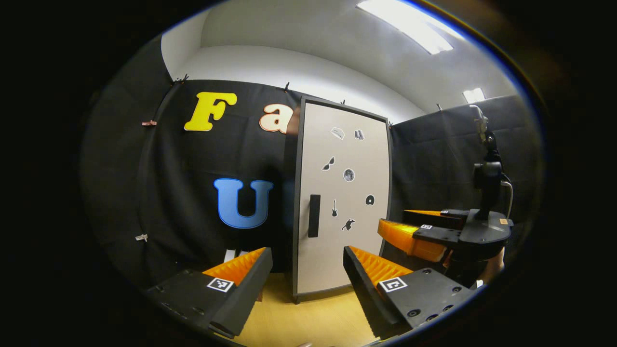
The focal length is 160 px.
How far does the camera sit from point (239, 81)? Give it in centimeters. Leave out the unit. 82.4
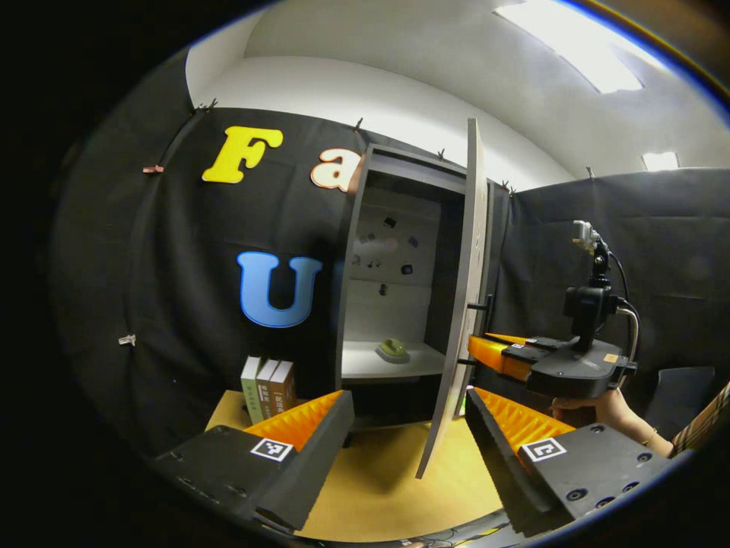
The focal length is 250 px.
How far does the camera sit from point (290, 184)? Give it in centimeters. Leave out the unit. 90.3
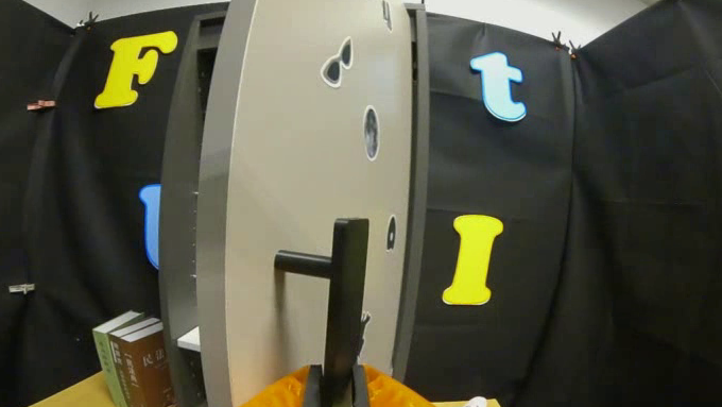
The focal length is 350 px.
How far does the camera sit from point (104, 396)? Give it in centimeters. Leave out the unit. 19.8
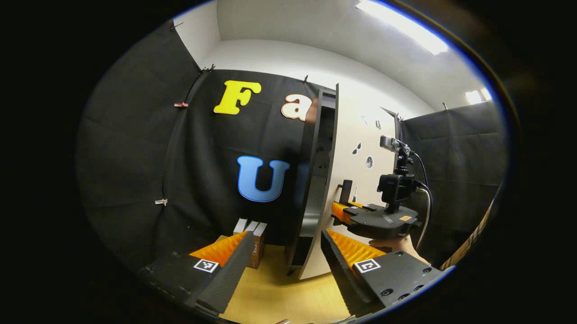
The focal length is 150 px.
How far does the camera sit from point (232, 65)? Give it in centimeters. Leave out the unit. 90.6
